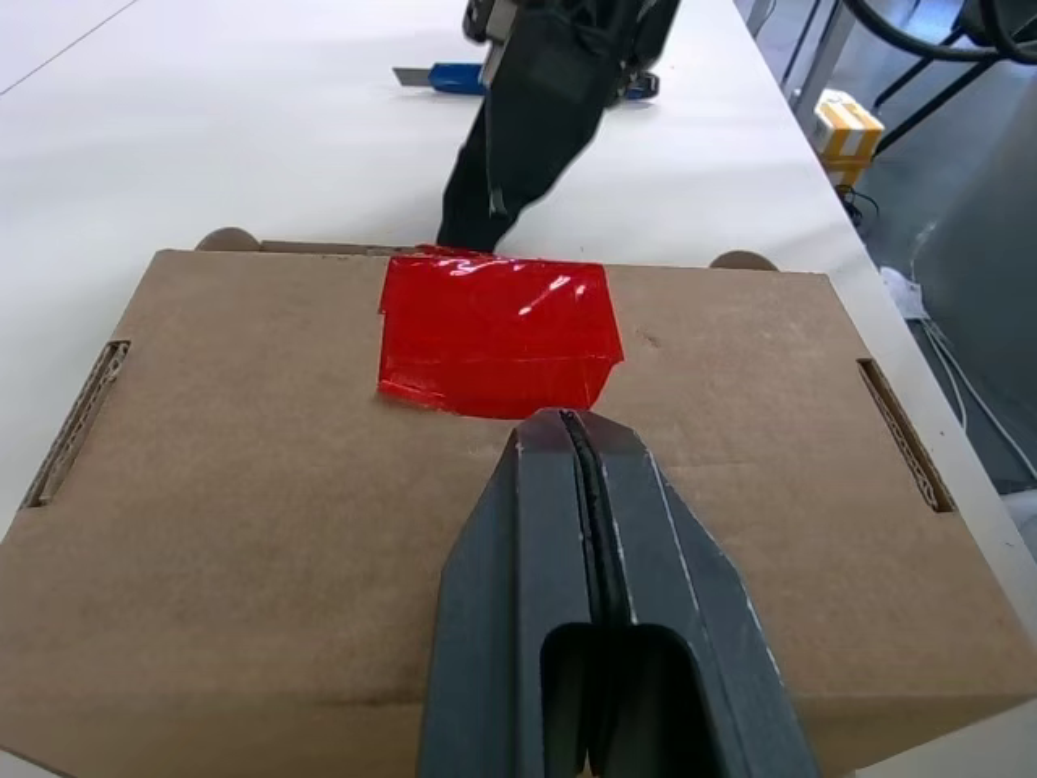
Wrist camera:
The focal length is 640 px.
Question: where is the red tape relative to the camera? answer as x, y, z in centimetres, using x right, y up, z backward.
Answer: [-0.5, 1.0, -12.0]

